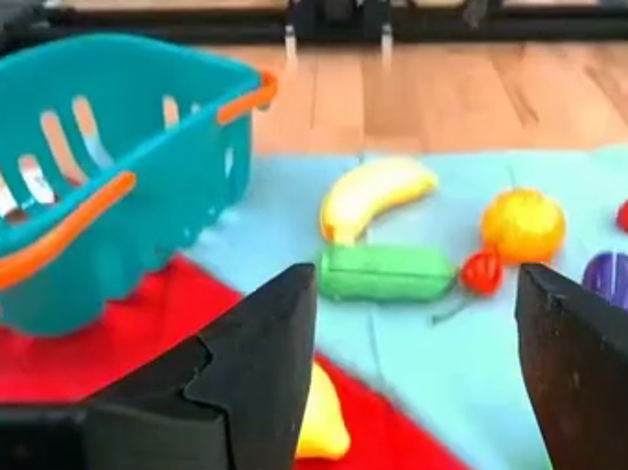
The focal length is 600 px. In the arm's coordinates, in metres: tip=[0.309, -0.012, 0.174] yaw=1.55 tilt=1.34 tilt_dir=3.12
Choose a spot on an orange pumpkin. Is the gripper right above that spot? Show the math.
Orange pumpkin: pixel (525, 227)
Where the gripper would land: below the image
Offset right in the image ≈ 0.090 m
Offset up in the image ≈ 0.212 m
Image right, in the arm's axes = (cos(yaw), sin(yaw)) = (cos(1.55), sin(1.55)) = (0.021, 1.000)
Image up, in the arm's axes = (-sin(yaw), cos(yaw)) = (-1.000, 0.021)
Move = offset right * image right + offset up * image up = 0.090 * (0.021, 1.000) + 0.212 * (-1.000, 0.021) = (-0.210, 0.094) m
New position = tip + move = (0.309, -0.012) + (-0.210, 0.094) = (0.099, 0.082) m
Length of the move = sqrt((-0.210)^2 + 0.094^2) = 0.230 m
Lined up (within 0.02 m)? 0.230 >= 0.02, so no
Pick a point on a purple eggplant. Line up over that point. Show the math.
Purple eggplant: pixel (610, 281)
Where the gripper would land: below the image
Offset right in the image ≈ 0.126 m
Offset up in the image ≈ 0.164 m
Image right, in the arm's axes = (cos(yaw), sin(yaw)) = (cos(1.55), sin(1.55)) = (0.021, 1.000)
Image up, in the arm's axes = (-sin(yaw), cos(yaw)) = (-1.000, 0.021)
Move = offset right * image right + offset up * image up = 0.126 * (0.021, 1.000) + 0.164 * (-1.000, 0.021) = (-0.161, 0.129) m
New position = tip + move = (0.309, -0.012) + (-0.161, 0.129) = (0.148, 0.117) m
Length of the move = sqrt((-0.161)^2 + 0.129^2) = 0.206 m
Lined up before the move (within 0.02 m)? 0.206 >= 0.02, so no
